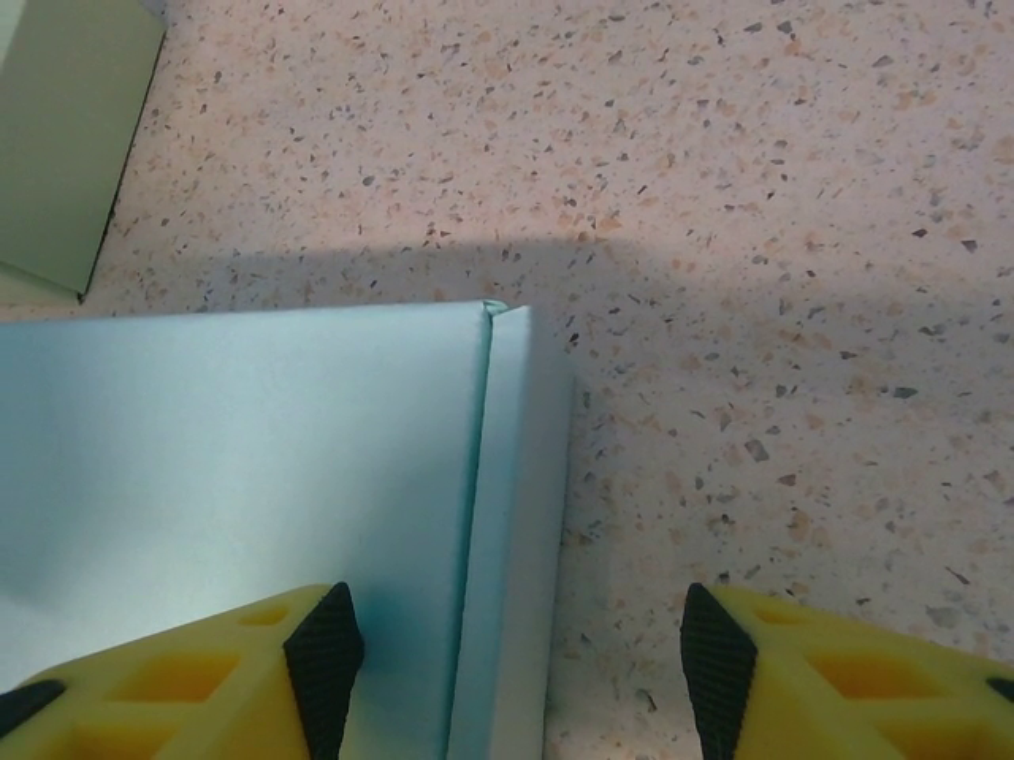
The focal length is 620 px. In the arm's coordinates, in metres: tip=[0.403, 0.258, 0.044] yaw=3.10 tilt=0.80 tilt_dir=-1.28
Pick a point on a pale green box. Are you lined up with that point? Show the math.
Pale green box: pixel (75, 56)
Spot straight below the gripper: (521, 616)
Error right in the image ≈ -0.145 m
Error up in the image ≈ 0.160 m
Image right, in the arm's axes = (cos(yaw), sin(yaw)) = (cos(3.10), sin(3.10)) = (-0.999, 0.042)
Image up, in the arm's axes = (-sin(yaw), cos(yaw)) = (-0.042, -0.999)
Move = error right · image right + error up · image up = -0.145 · (-0.999, 0.042) + 0.160 · (-0.042, -0.999) = (0.138, -0.166) m
Goal = tip + move = (0.403, 0.258) + (0.138, -0.166) = (0.541, 0.092) m
Length of the move = √(0.138² + (-0.166)²) = 0.216 m
Lined up (within 0.02 m)? 0.216 ≥ 0.02, so no
